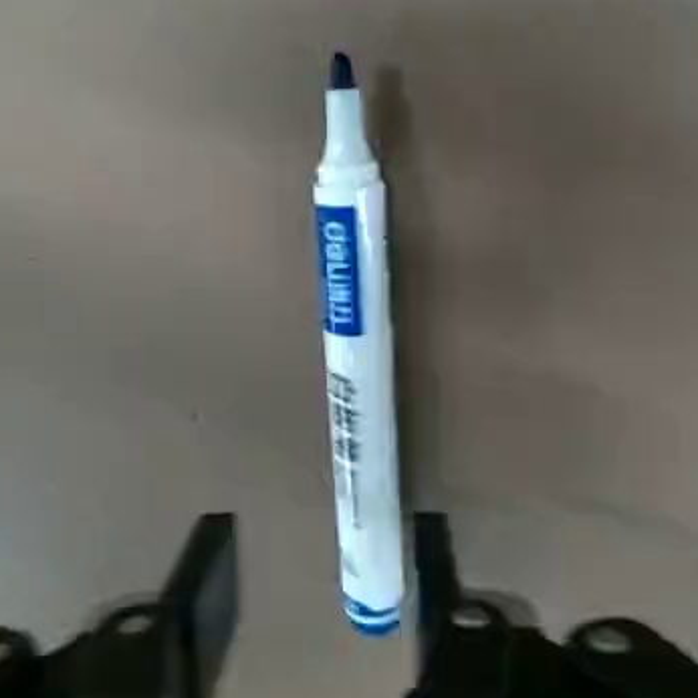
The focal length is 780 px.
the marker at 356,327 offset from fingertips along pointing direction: 0.6 inches
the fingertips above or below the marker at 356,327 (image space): below
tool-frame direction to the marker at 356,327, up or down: up
